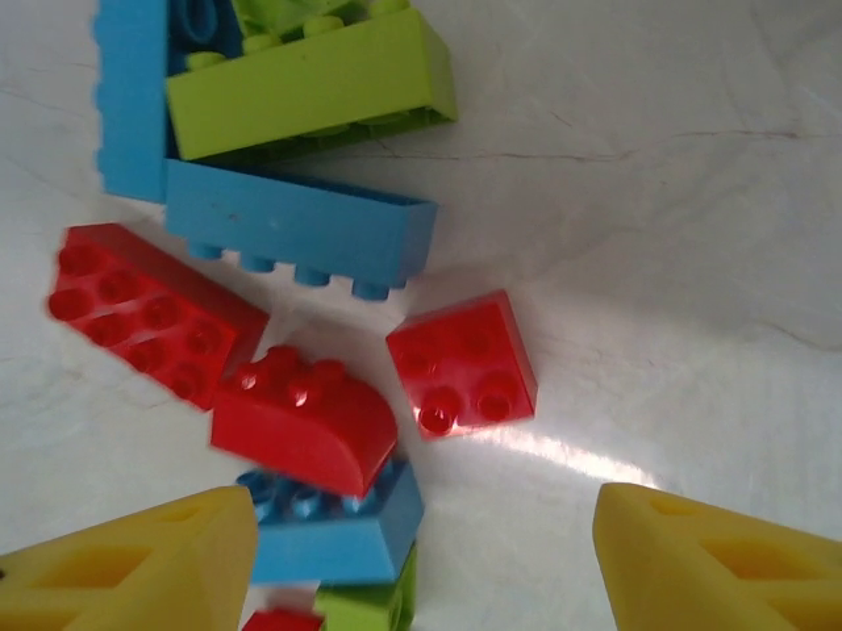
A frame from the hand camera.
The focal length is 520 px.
Suppose the red square brick at 463,362 leans over sideways onto the red curved brick at 303,414. Which side of the red square brick at 463,362 should be propped, left or right, camera's view? Return JSON.
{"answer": "left"}
Which direction word would mislead someone about where the red square brick at 463,362 is relative to the red curved brick at 303,414, left or right? Return JSON.
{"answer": "left"}
